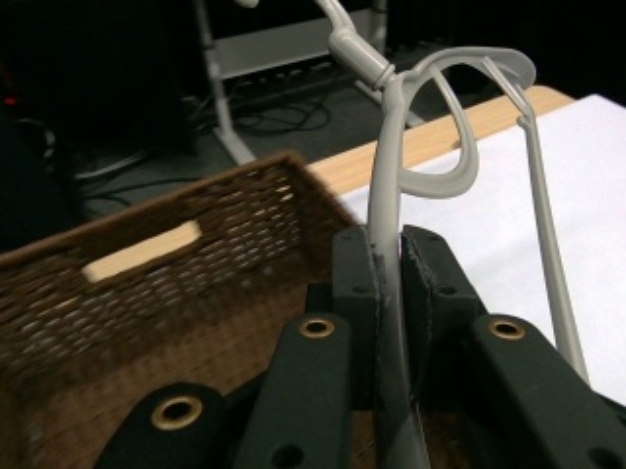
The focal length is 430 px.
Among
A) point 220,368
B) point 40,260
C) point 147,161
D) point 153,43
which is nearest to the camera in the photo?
point 40,260

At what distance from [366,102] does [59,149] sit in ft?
4.18

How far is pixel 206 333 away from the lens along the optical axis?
36.5 cm

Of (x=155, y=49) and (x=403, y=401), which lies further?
(x=155, y=49)

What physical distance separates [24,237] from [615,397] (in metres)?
1.42

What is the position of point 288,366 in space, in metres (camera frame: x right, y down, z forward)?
(-0.003, 0.019, 0.063)

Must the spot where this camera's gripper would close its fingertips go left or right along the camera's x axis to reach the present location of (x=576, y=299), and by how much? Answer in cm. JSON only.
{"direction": "right", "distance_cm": 22.8}

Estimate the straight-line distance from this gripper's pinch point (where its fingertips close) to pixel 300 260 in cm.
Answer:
30.2

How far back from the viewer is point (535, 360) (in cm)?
6.1

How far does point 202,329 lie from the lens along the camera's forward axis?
14.52 inches

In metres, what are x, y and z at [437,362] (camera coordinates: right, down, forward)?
(0.024, 0.024, 0.079)

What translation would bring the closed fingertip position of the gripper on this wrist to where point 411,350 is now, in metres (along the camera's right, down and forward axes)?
(0.001, 0.016, -0.027)

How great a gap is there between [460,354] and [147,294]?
323 mm

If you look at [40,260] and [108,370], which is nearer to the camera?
[40,260]

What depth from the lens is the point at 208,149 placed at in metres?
1.80

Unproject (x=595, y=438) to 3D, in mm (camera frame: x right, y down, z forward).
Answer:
(33, 24, 47)

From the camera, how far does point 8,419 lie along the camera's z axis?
30.5 centimetres

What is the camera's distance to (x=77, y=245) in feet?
0.99

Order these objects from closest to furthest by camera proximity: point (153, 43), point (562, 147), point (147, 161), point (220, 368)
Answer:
point (220, 368)
point (562, 147)
point (153, 43)
point (147, 161)

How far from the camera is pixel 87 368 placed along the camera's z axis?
35.0 centimetres

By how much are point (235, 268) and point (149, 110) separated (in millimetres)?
1258

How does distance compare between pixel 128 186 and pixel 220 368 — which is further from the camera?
pixel 128 186

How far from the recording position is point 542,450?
1.86 inches

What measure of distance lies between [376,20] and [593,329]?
5.971 ft

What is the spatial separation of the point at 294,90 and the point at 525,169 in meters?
1.76

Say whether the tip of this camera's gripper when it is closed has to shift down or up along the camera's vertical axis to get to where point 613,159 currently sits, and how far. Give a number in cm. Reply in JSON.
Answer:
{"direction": "up", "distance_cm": 10.7}

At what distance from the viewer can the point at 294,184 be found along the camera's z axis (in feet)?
1.17
